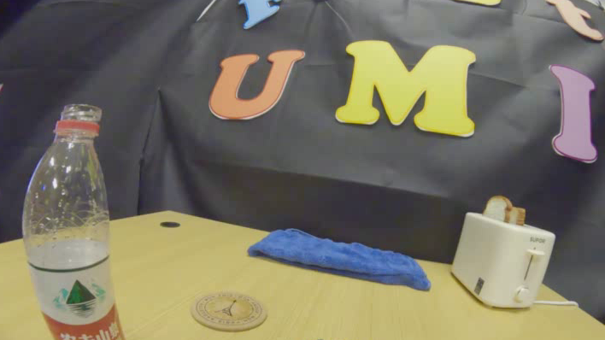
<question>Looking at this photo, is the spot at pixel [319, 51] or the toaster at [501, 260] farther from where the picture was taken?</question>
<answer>The spot at pixel [319, 51].</answer>
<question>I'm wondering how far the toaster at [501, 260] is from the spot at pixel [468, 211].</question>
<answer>227 mm.</answer>
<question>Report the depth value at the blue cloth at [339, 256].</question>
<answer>500 mm.</answer>
